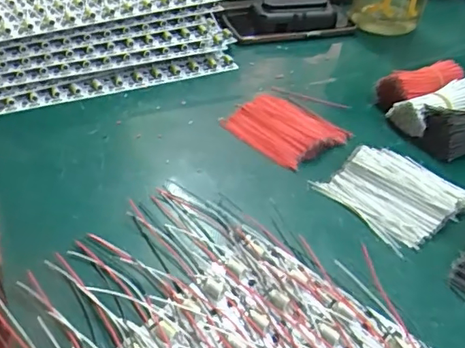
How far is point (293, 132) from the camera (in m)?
0.472
